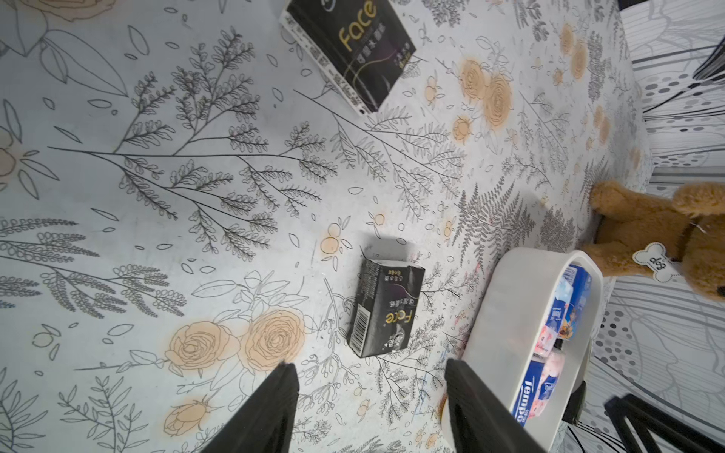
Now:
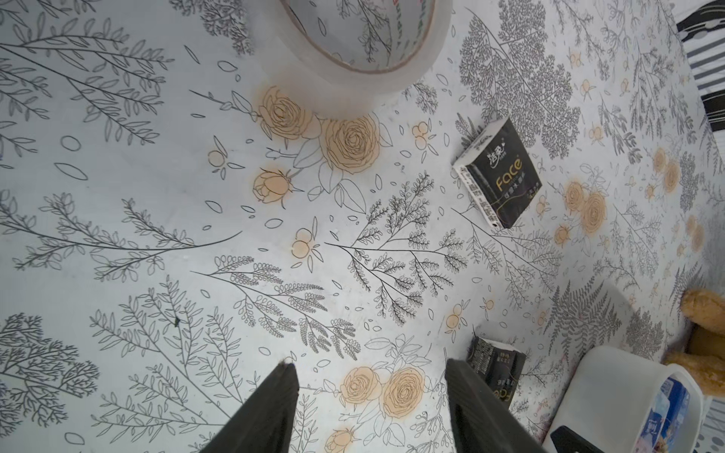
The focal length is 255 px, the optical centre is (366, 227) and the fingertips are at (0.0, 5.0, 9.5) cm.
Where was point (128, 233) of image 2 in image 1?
out of view
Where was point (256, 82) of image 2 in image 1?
out of view
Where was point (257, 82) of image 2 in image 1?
out of view
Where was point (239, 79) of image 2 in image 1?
out of view
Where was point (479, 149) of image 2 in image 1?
out of view
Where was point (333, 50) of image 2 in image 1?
out of view
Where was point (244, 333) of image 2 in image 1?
out of view
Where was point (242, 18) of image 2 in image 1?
out of view
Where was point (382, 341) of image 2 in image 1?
[222, 285]
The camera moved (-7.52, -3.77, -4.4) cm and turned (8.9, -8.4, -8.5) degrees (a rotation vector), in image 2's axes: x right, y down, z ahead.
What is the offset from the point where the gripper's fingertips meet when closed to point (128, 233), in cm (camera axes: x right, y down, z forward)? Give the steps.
Same point in image 1: out of view, so can't triangulate
Estimated depth ≈ 12.4 cm
Right of the camera = (x − centre x) × depth / focal length = (128 − 366) × 12.4 / 255 = -11.6 cm
Down from the camera = (y − centre y) × depth / focal length = (233 − 227) × 12.4 / 255 = 0.3 cm
From the fingertips = (right, down, depth) − fingertips = (-11.6, 0.3, 12.4) − (0.0, 5.0, 9.5) = (-11.6, -4.7, 2.9) cm
Between the fingers? no
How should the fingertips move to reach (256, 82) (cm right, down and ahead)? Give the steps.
Same point in image 1: out of view, so can't triangulate
Estimated depth ≈ 13.7 cm
Right of the camera ≈ -5.9 cm
Down from the camera ≈ -7.3 cm
From the fingertips = (right, down, depth) − fingertips = (-5.9, -7.3, 13.7) − (0.0, 5.0, 9.5) = (-5.9, -12.3, 4.2) cm
Between the fingers? no
